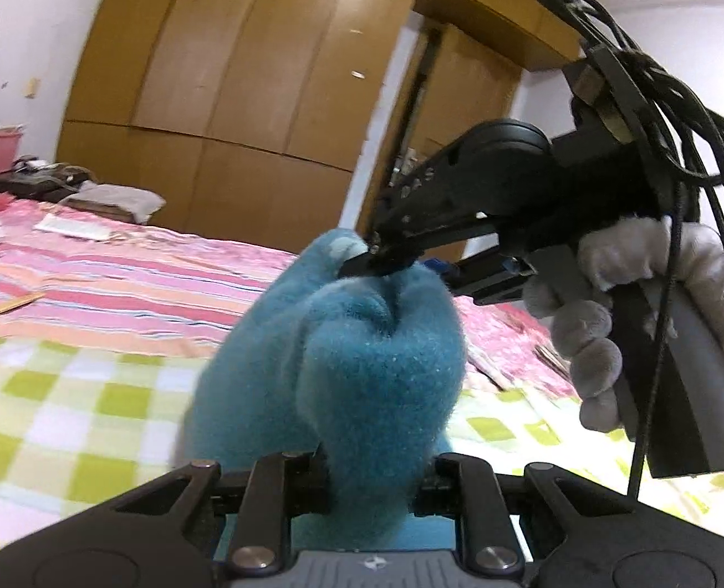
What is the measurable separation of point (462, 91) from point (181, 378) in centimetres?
286.0

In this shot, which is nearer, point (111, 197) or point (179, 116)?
point (111, 197)

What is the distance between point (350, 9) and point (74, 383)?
7.531 feet

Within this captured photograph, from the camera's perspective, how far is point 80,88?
1.612m

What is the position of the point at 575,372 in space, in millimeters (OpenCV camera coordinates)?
(80, 28, 139)

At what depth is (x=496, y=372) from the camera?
721 mm

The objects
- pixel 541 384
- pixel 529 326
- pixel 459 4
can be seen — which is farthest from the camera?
pixel 459 4

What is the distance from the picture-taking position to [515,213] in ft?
0.554

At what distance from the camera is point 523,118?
293.2 cm

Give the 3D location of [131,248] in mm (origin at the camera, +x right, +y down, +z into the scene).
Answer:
(-533, -119, 852)

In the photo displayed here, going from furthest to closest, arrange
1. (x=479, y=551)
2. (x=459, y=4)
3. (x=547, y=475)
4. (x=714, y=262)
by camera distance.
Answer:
(x=459, y=4) → (x=714, y=262) → (x=547, y=475) → (x=479, y=551)

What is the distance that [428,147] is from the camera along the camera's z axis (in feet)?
8.875

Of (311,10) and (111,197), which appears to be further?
(311,10)

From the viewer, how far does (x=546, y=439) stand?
1.777 feet

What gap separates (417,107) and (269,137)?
1094 mm

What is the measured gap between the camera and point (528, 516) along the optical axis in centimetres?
8.0

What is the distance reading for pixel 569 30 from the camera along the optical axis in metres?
2.289

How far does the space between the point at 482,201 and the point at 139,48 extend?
7.504 ft

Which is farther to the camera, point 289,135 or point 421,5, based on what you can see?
point 421,5

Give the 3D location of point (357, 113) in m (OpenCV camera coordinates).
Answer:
(-0.028, -1.008, 2.148)

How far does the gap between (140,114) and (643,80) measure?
225.6 cm

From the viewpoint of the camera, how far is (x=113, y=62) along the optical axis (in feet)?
5.324

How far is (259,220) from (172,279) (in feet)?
4.932
